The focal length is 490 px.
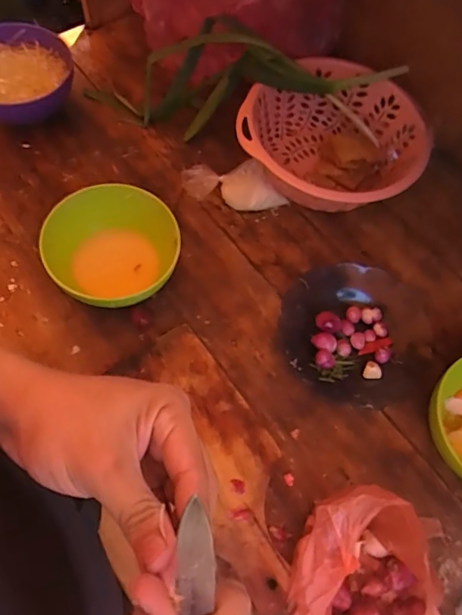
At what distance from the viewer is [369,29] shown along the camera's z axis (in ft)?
2.359

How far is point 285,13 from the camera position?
0.646 meters

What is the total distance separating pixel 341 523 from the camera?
0.370m

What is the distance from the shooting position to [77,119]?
0.690 metres

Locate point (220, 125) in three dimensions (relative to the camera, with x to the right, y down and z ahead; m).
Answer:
(-0.016, -0.266, 0.711)

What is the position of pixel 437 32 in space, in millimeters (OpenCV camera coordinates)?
(274, -366, 646)

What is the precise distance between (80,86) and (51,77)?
0.073m

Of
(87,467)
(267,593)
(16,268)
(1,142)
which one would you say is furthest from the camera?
(1,142)

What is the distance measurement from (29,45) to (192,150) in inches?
10.72

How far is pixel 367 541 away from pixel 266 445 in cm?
13.8

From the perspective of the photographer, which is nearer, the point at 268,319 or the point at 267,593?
the point at 267,593

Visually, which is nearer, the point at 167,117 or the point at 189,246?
the point at 189,246

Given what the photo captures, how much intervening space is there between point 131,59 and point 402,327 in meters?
0.591

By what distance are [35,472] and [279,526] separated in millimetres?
335

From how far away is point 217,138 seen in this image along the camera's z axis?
724 mm

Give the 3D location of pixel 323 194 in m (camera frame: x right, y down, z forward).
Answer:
(0.113, -0.138, 0.599)

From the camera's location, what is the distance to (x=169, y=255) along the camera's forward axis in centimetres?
58.2

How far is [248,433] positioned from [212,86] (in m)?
0.471

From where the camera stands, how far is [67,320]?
57.7 centimetres

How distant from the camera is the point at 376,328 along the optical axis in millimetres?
593

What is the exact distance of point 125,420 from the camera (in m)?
0.254

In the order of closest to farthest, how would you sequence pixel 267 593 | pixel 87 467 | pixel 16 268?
pixel 87 467 → pixel 267 593 → pixel 16 268

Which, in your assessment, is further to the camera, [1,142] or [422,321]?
[1,142]
